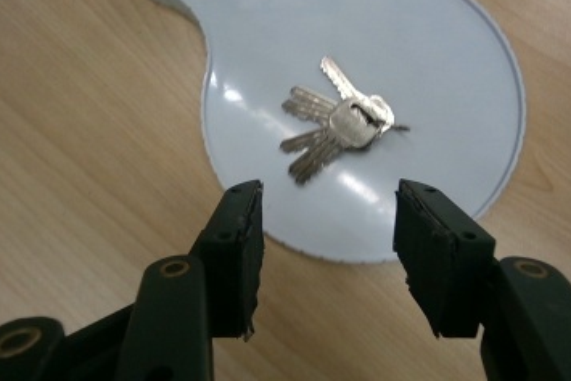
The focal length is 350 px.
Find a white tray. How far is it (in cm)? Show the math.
Position in the image: (451, 68)
Opposite edges: (203, 129), (525, 129)
Apparent span = 525 - 203 = 322 px
Real span: about 16.7 cm
Depth = focal length * real span / apparent span = 350 * 16.7 / 322 = 18.2 cm
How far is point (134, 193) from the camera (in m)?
0.196
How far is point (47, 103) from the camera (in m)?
0.208
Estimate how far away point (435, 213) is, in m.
0.083
